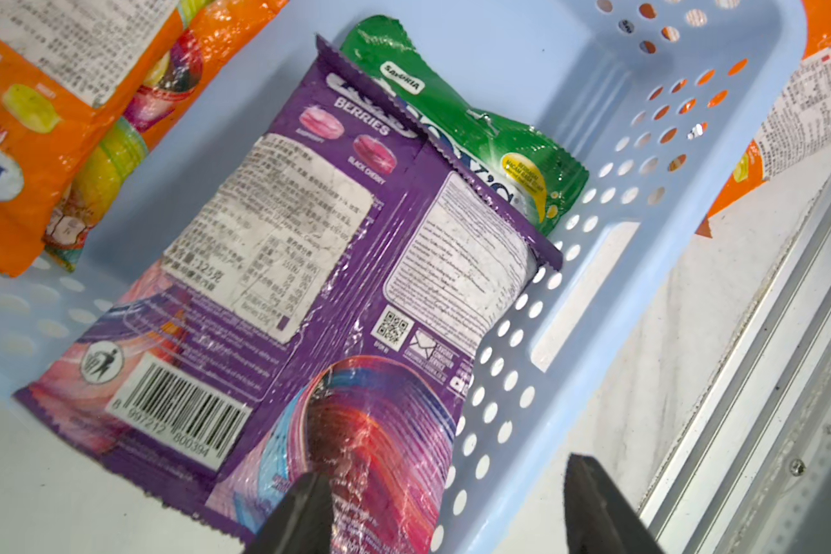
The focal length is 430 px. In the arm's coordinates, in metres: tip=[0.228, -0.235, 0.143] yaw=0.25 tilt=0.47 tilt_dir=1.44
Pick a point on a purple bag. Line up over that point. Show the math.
Purple bag: at (278, 359)
Going straight down, the gripper lands at: (391, 389)
Error right in the picture: about -0.038 m
Error up in the picture: about 0.012 m
Picture right, in the arm's axes = (cos(yaw), sin(yaw)) = (cos(0.25), sin(0.25)) = (0.969, 0.247)
Picture up, in the arm's axes = (-sin(yaw), cos(yaw)) = (-0.247, 0.969)
Move = error right * picture right + error up * picture up = -0.038 * (0.969, 0.247) + 0.012 * (-0.247, 0.969) = (-0.040, 0.002) m
New position = tip + move = (0.228, -0.235) + (-0.040, 0.002) = (0.188, -0.233) m
Distance to move = sqrt((-0.040)^2 + 0.002^2) = 0.040 m
Lined up before moving (within 0.02 m)? 0.040 >= 0.02, so no
